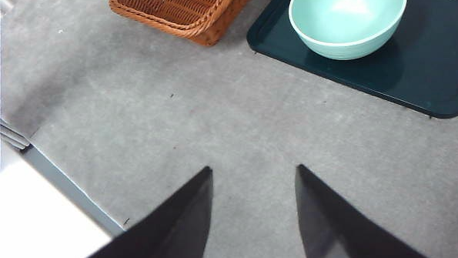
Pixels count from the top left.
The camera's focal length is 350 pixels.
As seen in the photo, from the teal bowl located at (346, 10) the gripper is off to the left.
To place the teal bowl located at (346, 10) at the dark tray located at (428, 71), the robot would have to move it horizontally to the right in the image.
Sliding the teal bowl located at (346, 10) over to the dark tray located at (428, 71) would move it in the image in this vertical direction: down.
